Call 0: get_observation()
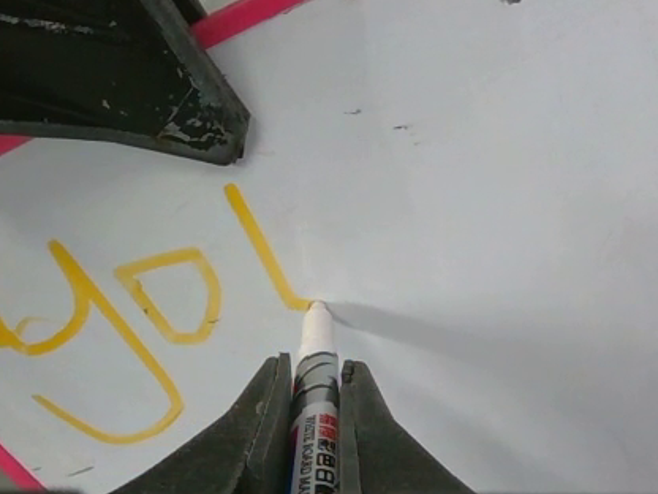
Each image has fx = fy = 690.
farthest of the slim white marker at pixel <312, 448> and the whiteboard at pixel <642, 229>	The whiteboard.
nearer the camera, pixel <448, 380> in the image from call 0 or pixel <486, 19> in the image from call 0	Pixel <486, 19> in the image from call 0.
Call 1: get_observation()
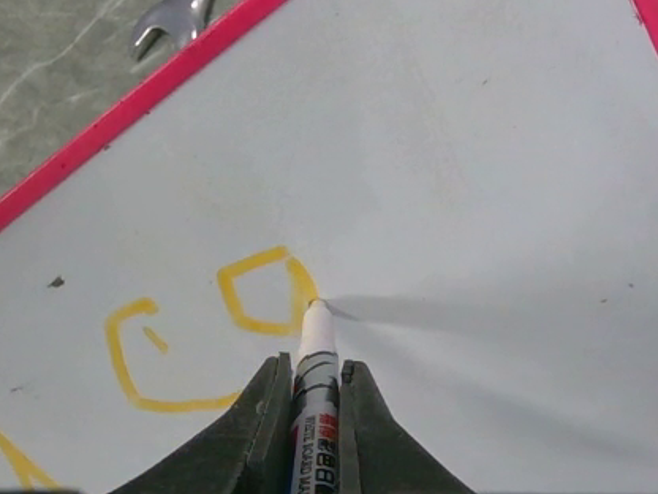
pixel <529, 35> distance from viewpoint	15 cm.
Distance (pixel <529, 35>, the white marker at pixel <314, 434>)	10 cm.
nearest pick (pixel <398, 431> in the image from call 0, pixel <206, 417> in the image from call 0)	Pixel <398, 431> in the image from call 0.
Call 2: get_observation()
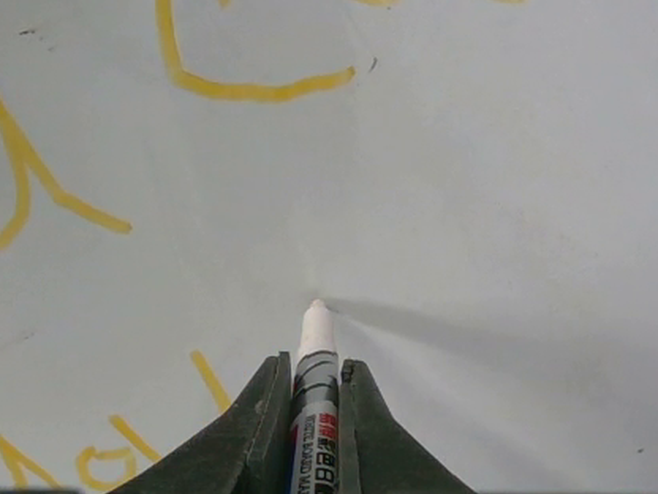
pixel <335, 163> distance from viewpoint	18 cm.
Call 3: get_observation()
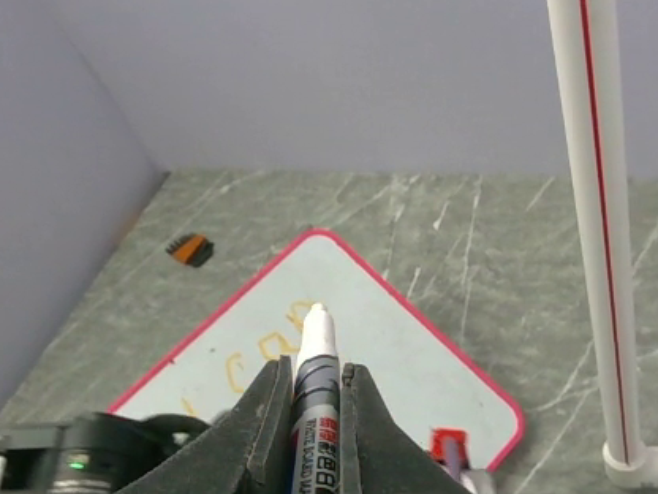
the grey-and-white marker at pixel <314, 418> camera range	12 cm.
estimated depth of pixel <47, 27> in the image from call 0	14 cm.
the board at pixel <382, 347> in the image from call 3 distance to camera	64 cm.
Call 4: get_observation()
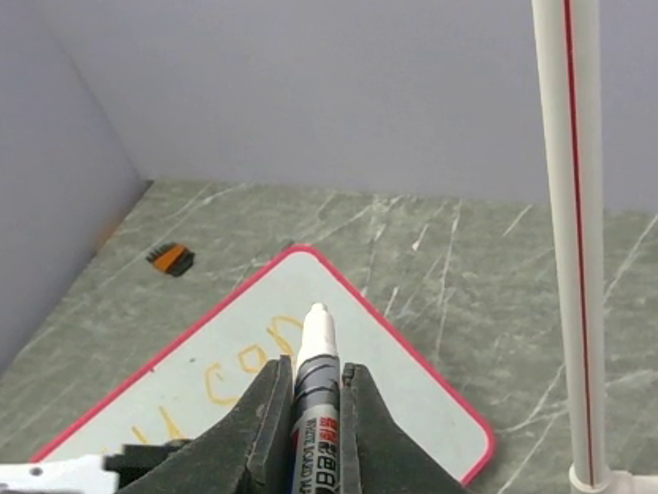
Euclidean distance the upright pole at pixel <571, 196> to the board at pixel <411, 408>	35 cm.
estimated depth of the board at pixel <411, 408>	64 cm.
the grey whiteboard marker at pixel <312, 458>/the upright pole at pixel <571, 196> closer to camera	The grey whiteboard marker.
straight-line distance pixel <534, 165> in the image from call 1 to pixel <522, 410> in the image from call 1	7 cm.
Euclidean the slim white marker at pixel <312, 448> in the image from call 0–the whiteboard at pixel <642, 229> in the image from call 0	12 cm.
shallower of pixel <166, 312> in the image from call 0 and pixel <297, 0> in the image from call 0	Pixel <297, 0> in the image from call 0.
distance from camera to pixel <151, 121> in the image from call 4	108 cm.
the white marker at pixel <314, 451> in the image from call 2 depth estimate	11 cm.
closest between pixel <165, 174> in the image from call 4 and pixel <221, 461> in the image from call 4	Pixel <221, 461> in the image from call 4.
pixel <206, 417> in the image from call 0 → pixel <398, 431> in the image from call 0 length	12 cm.
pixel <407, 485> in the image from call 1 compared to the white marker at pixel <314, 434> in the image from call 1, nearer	Pixel <407, 485> in the image from call 1.
